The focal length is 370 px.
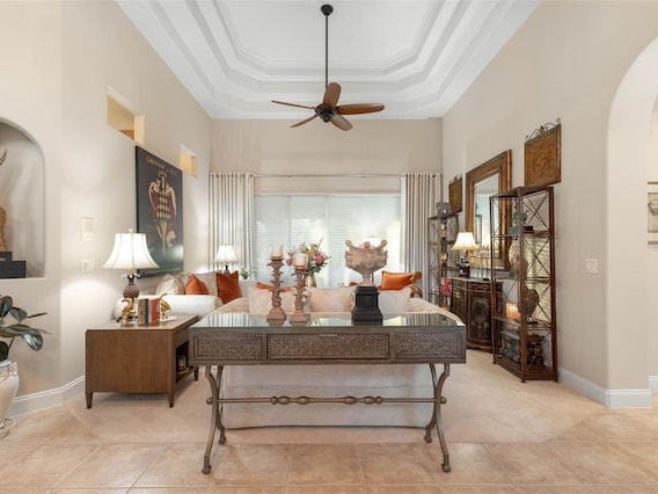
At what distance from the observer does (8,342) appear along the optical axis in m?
2.73

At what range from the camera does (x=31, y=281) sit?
2.76 metres

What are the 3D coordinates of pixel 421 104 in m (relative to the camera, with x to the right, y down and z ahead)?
(1.60, -2.48, 6.44)

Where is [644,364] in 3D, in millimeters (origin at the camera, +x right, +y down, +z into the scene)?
(2447, 912, 2892)

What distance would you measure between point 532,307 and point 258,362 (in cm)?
294

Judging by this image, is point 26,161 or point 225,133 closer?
point 26,161

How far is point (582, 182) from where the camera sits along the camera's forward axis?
3.21 m

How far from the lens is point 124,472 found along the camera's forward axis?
203 centimetres

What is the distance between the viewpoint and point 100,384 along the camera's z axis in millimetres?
2871

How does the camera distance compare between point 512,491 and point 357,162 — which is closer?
point 512,491

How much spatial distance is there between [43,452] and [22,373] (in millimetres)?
837

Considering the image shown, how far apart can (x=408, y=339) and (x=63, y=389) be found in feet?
9.17

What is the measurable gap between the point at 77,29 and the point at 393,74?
13.8 ft

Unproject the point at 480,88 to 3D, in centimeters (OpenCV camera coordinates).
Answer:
(213, -223, 523)

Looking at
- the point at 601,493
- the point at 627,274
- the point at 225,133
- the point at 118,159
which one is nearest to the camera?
the point at 601,493

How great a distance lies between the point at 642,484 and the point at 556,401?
3.49 ft

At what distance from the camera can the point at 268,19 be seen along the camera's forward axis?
439 centimetres

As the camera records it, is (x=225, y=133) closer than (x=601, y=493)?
No

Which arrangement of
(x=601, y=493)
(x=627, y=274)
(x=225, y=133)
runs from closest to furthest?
(x=601, y=493) < (x=627, y=274) < (x=225, y=133)

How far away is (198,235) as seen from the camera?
20.4 feet

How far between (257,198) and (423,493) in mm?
5823

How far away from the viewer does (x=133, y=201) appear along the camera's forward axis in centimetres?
407

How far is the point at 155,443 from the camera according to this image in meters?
2.35
